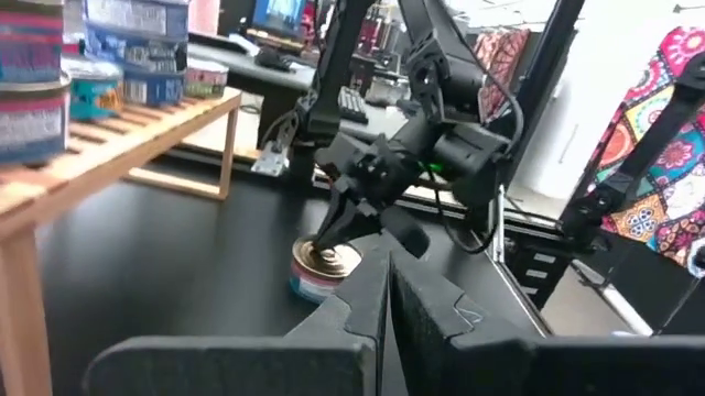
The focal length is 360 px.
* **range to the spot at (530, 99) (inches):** 24.1
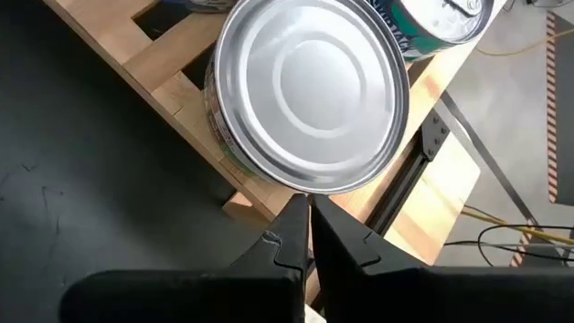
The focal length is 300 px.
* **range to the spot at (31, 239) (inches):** 9.2
